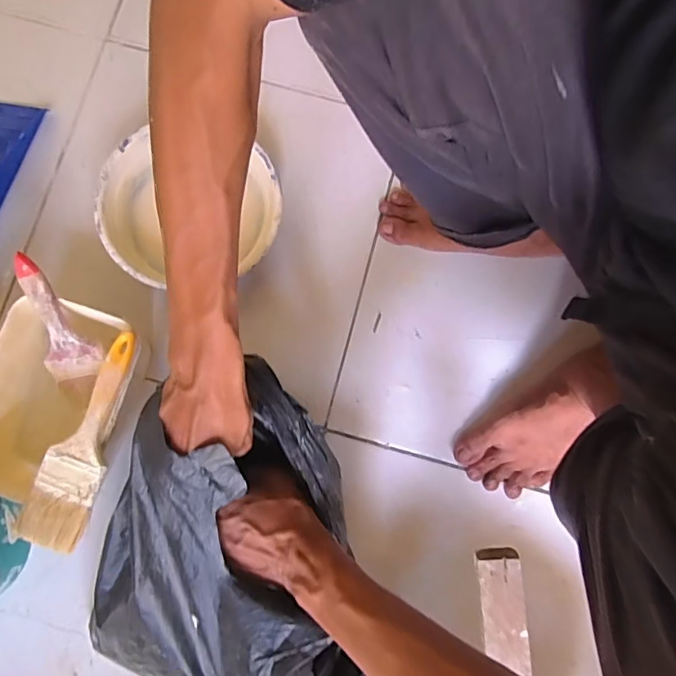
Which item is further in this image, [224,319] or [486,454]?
[486,454]

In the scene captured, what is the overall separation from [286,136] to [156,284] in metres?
0.25

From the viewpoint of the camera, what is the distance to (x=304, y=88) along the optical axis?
654 millimetres

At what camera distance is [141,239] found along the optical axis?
1.937 feet

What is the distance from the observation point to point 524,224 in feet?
1.75

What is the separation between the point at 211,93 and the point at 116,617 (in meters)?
0.42

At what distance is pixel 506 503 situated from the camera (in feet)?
1.91

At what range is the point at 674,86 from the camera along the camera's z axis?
233 millimetres

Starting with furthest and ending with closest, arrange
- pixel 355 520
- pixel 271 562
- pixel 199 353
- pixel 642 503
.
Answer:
1. pixel 355 520
2. pixel 271 562
3. pixel 199 353
4. pixel 642 503

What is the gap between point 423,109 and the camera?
321 millimetres

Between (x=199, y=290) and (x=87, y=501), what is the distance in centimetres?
26.2

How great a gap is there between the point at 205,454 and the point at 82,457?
17.8cm

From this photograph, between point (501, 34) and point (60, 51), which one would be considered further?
point (60, 51)

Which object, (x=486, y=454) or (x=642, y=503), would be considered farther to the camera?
(x=486, y=454)

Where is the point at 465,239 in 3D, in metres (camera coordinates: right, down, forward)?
(0.135, -0.106, 0.561)

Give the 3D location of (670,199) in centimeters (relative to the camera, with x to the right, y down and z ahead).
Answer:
(16.3, -6.8, 26.4)

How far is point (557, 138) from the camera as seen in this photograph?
0.35 meters

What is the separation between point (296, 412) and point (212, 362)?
0.277 feet

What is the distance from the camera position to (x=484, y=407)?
59.9cm

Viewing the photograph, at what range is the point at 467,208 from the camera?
52.5 cm

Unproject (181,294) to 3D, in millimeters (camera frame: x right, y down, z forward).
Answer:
(-105, -29, 338)

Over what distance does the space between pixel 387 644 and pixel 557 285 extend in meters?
0.45

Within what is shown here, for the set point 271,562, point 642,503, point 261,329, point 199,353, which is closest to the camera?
point 642,503
